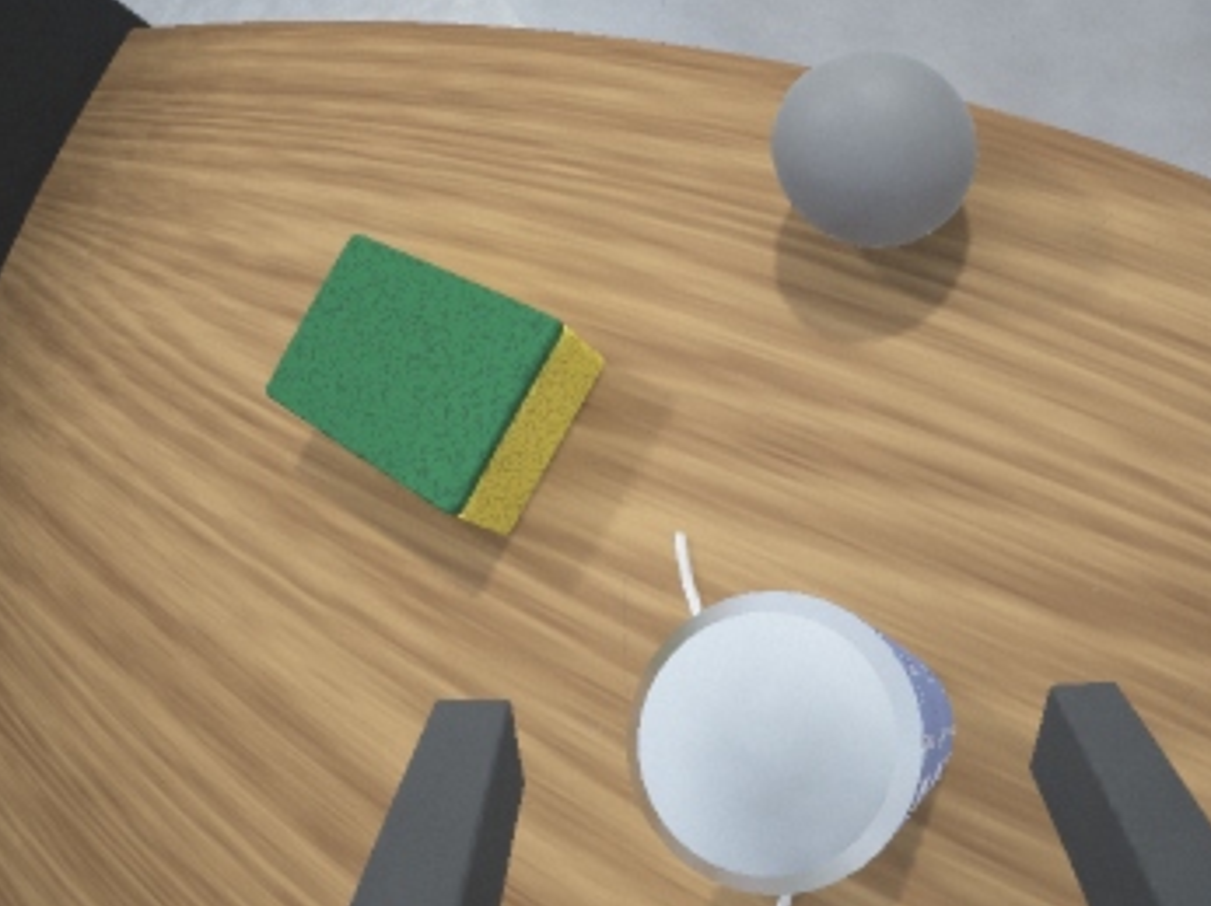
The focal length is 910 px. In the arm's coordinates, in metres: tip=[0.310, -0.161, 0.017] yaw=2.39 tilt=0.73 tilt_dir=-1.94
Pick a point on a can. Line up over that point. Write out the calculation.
Can: at (782, 743)
Where the gripper would land if it went straight down: (849, 732)
Error right in the picture ≈ -0.012 m
Error up in the picture ≈ -0.002 m
Picture right, in the arm's axes = (cos(yaw), sin(yaw)) = (cos(2.39), sin(2.39)) = (-0.731, 0.683)
Picture up, in the arm's axes = (-sin(yaw), cos(yaw)) = (-0.683, -0.731)
Move = error right · picture right + error up · picture up = -0.012 · (-0.731, 0.683) + (-0.002) · (-0.683, -0.731) = (0.010, -0.007) m
Target = tip + move = (0.310, -0.161) + (0.010, -0.007) = (0.320, -0.168) m
Length of the move = √(0.010² + (-0.007)²) = 0.012 m
Lined up before moving (within 0.02 m)? 0.012 < 0.02, so yes
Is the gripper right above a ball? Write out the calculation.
Ball: at (873, 148)
Where the gripper would land if it went straight down: (849, 732)
Error right in the picture ≈ 0.005 m
Error up in the picture ≈ 0.160 m
Picture right, in the arm's axes = (cos(yaw), sin(yaw)) = (cos(2.39), sin(2.39)) = (-0.731, 0.683)
Picture up, in the arm's axes = (-sin(yaw), cos(yaw)) = (-0.683, -0.731)
Move = error right · picture right + error up · picture up = 0.005 · (-0.731, 0.683) + 0.160 · (-0.683, -0.731) = (-0.113, -0.114) m
Target = tip + move = (0.310, -0.161) + (-0.113, -0.114) = (0.197, -0.275) m
Length of the move = √((-0.113)² + (-0.114)²) = 0.161 m
Lined up (within 0.02 m)? 0.161 ≥ 0.02, so no
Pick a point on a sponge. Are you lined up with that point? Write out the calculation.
Sponge: at (435, 379)
Where the gripper would land if it went straight down: (849, 732)
Error right in the picture ≈ -0.151 m
Error up in the picture ≈ 0.118 m
Picture right, in the arm's axes = (cos(yaw), sin(yaw)) = (cos(2.39), sin(2.39)) = (-0.731, 0.683)
Picture up, in the arm's axes = (-sin(yaw), cos(yaw)) = (-0.683, -0.731)
Move = error right · picture right + error up · picture up = -0.151 · (-0.731, 0.683) + 0.118 · (-0.683, -0.731) = (0.030, -0.189) m
Target = tip + move = (0.310, -0.161) + (0.030, -0.189) = (0.340, -0.350) m
Length of the move = √(0.030² + (-0.189)²) = 0.191 m
Lined up (within 0.02 m)? 0.191 ≥ 0.02, so no
